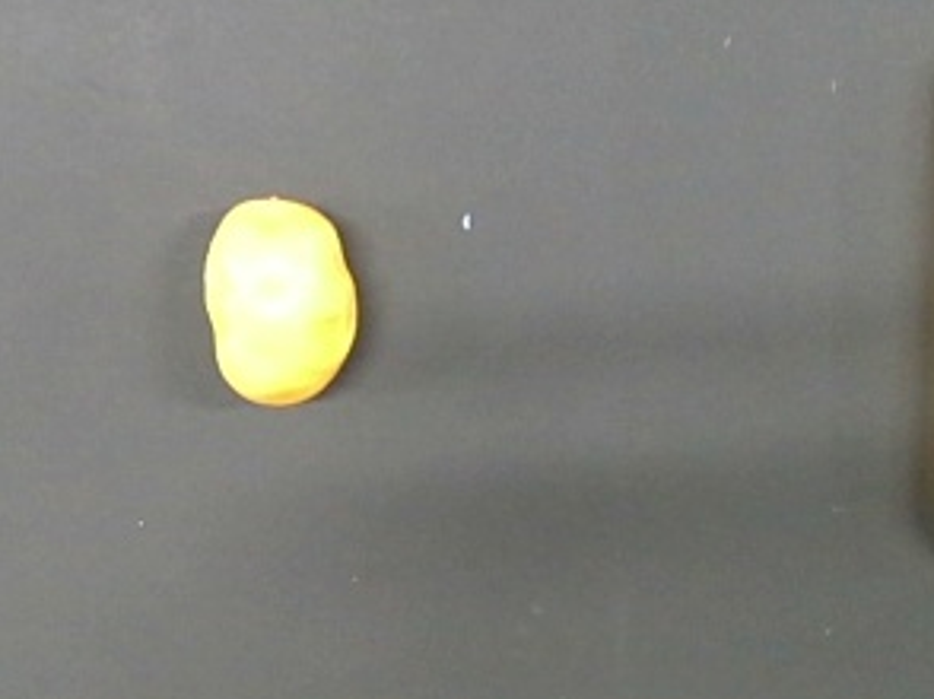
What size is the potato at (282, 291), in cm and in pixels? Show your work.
Real size ≈ 9.4 cm
Edges: (282, 198), (282, 405)
Size in pixels = 405 - 198 = 207 px
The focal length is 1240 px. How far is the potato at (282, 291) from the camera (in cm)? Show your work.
Depth = focal length · real size / size in pixels = 1240 · 9.4 / 207 = 56.3 cm
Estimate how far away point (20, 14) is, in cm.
56.7
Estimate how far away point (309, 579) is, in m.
0.626
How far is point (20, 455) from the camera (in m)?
0.615
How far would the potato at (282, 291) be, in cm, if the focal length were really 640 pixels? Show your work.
Depth = focal length · real size / size in pixels = 640 · 9.4 / 207 = 29.1 cm
